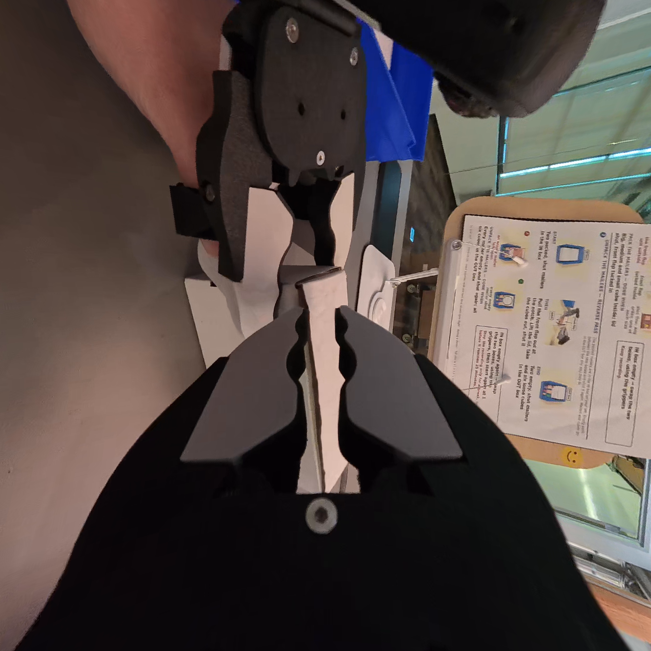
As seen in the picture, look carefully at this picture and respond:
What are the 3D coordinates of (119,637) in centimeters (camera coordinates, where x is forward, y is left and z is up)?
(3.8, 2.8, -4.3)

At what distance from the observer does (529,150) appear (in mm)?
3973

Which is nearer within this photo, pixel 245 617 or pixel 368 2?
pixel 245 617

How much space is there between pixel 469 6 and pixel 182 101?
99 mm

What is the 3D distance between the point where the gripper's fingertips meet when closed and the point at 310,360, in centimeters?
3.1

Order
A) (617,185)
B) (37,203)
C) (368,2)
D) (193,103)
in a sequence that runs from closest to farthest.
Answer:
(368,2)
(193,103)
(37,203)
(617,185)

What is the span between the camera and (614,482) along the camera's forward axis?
13.187 feet

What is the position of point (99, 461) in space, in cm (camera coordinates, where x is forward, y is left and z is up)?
(16.4, 13.6, -8.2)

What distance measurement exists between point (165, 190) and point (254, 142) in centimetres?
11.4

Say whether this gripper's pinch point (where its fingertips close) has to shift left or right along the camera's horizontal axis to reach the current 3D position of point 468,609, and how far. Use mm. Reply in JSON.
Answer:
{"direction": "right", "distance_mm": 22}

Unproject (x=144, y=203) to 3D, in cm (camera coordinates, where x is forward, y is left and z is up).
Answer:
(17.1, 11.3, 7.6)

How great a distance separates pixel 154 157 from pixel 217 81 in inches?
4.46

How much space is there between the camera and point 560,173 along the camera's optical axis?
4369 mm

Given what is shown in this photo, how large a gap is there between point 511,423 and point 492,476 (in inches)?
14.74

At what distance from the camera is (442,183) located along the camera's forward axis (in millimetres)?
4466

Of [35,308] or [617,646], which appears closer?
[617,646]

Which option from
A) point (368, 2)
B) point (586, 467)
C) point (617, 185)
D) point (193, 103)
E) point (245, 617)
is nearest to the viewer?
point (245, 617)

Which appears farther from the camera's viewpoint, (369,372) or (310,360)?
(310,360)

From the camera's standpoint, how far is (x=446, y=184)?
480.5 cm

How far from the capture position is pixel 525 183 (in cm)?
473.5

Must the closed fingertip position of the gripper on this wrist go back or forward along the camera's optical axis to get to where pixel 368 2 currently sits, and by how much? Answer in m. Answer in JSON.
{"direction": "back", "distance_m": 0.069}

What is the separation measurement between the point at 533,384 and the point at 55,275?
47.1cm

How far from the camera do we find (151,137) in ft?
0.56

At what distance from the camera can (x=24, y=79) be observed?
0.12 metres

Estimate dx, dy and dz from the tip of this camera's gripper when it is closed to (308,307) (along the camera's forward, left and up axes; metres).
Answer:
(0.005, 0.008, 0.003)

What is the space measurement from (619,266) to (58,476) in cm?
56.4

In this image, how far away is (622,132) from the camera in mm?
3475
